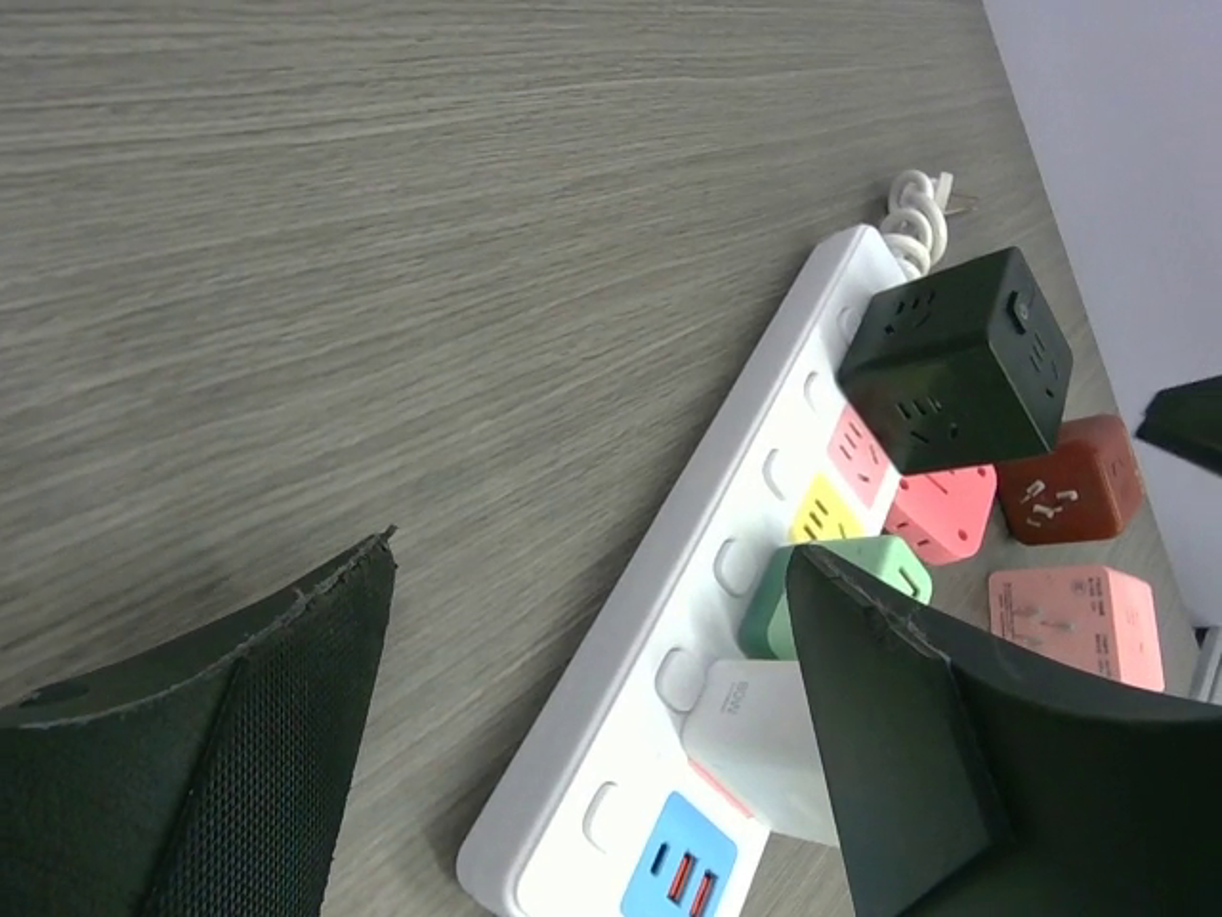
[request] Direction in the image for moving the matte black cube adapter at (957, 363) to the white power strip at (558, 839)? Answer up or down.
[reply] down
[request] Seen from the wrist camera, is moving the white power strip toward the matte black cube adapter a move to the right or to the left?
[reply] right
[request] With the gripper camera view in mind, would the matte black cube adapter be narrower than 200 mm?
[reply] yes
